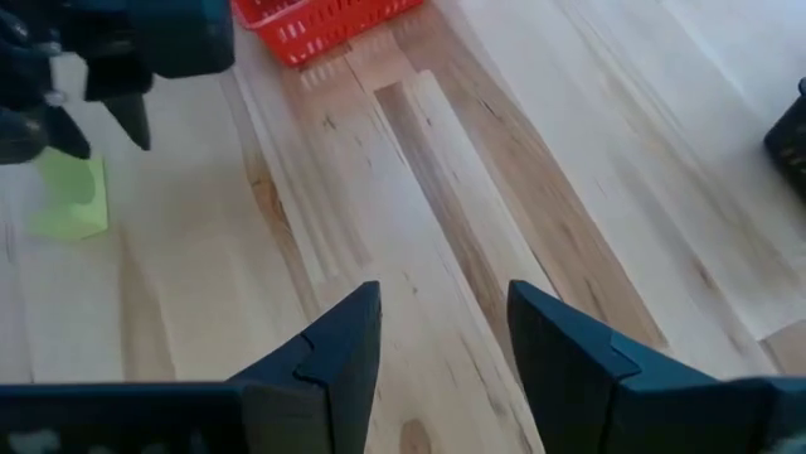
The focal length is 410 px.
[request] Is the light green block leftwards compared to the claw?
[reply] yep
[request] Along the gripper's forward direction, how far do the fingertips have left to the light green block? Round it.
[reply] 16 cm
